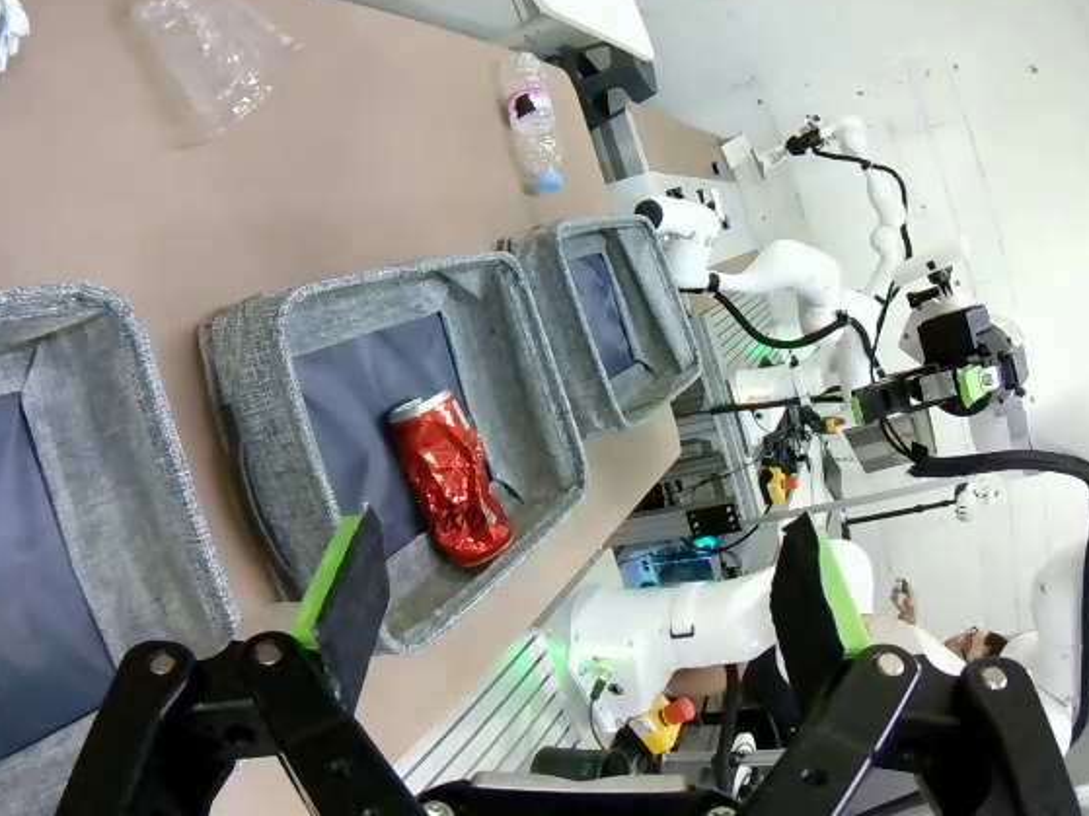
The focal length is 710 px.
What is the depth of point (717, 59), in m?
3.34
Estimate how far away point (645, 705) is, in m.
0.90
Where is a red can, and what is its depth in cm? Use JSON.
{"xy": [443, 454], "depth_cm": 50.4}
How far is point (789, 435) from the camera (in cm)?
216.5
